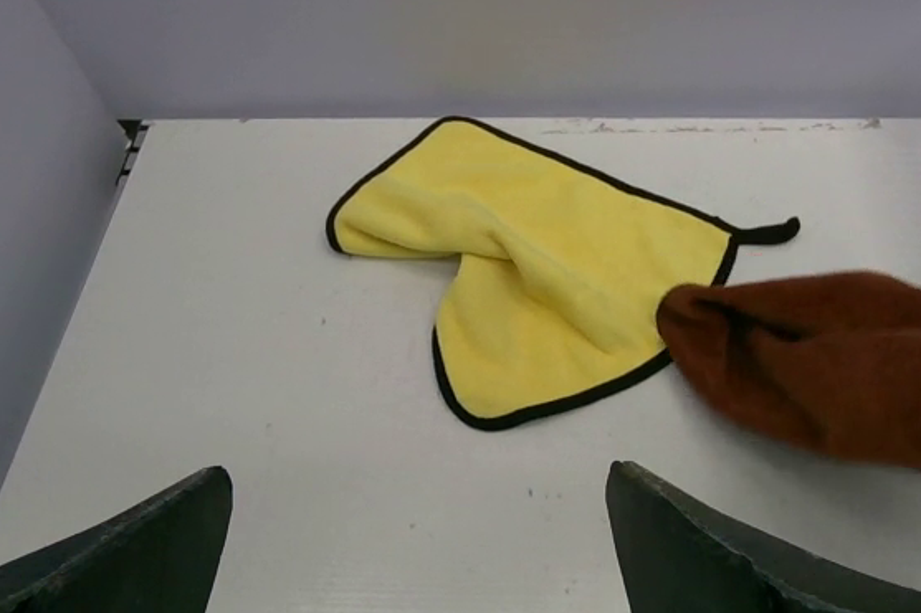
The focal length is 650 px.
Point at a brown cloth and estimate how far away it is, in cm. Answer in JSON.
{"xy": [847, 365], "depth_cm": 35.4}
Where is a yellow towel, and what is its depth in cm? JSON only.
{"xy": [574, 253], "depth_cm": 49.5}
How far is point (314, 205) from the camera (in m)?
0.54
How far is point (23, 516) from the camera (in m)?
0.42
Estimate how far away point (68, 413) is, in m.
0.46
